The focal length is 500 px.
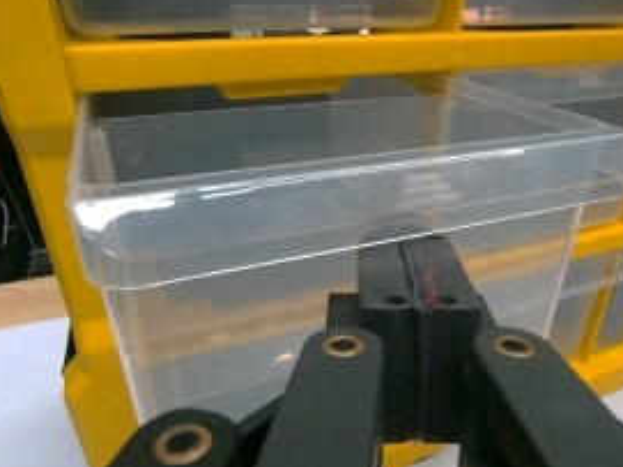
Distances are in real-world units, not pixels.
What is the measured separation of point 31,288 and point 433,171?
0.45 m

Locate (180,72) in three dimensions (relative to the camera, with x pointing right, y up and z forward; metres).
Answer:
(-0.036, 0.044, 0.142)

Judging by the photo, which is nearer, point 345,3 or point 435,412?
point 435,412

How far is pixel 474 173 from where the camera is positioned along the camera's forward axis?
0.10 m

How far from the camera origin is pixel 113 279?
8.1cm

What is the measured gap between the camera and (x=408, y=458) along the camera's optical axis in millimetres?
253

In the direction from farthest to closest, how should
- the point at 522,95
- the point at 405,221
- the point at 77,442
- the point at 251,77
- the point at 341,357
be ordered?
the point at 77,442, the point at 522,95, the point at 251,77, the point at 405,221, the point at 341,357

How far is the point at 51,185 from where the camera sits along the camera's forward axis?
142mm

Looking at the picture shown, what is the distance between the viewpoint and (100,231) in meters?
0.08

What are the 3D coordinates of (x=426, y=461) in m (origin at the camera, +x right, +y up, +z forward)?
(0.063, -0.124, 0.264)

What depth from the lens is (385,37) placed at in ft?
0.52

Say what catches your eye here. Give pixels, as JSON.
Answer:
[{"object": "clear drawer", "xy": [322, 210]}]

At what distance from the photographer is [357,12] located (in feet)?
0.51

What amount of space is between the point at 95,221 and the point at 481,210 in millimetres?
78

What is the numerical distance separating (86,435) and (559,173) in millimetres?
174

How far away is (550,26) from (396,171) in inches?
5.44

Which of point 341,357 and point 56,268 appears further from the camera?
point 56,268

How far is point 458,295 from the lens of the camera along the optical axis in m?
0.09
